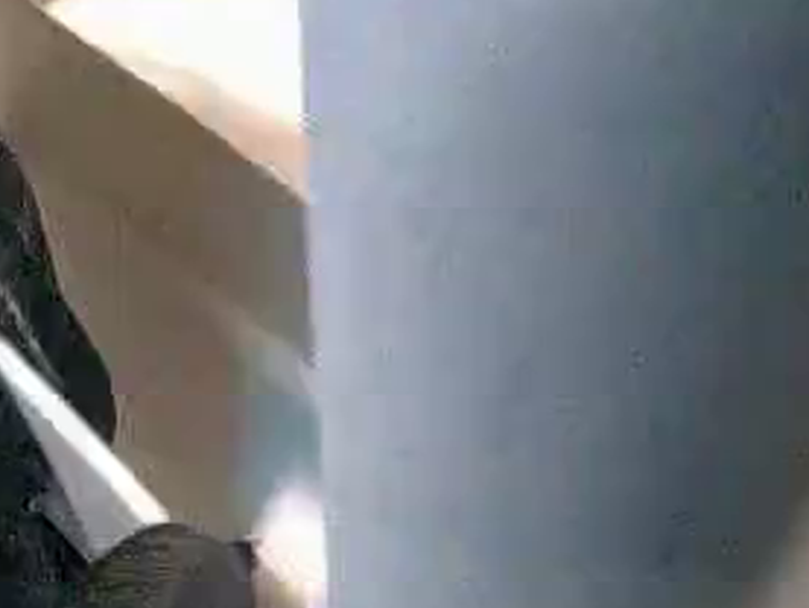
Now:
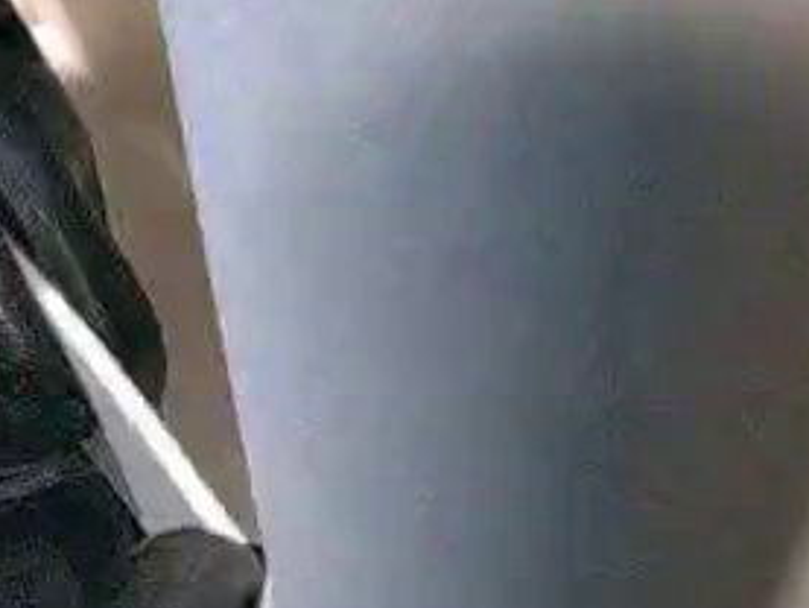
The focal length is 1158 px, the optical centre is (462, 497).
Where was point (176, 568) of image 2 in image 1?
on the gripper
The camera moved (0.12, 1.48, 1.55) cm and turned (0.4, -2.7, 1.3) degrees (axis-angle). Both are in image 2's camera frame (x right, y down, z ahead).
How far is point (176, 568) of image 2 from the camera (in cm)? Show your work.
In image 1: it moves with the camera, so can't triangulate
Depth ~ 8.6 cm
